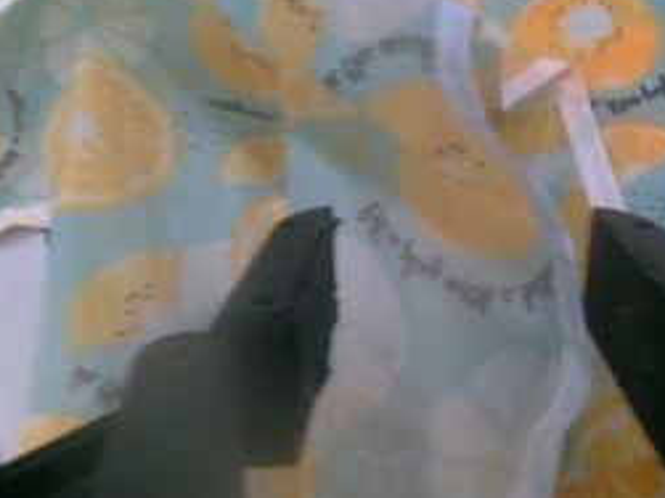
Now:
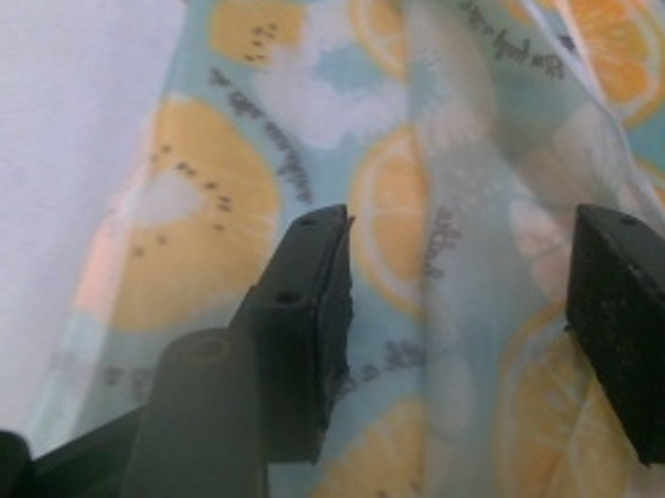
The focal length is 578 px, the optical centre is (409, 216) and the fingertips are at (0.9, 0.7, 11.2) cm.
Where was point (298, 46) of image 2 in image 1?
[176, 301]
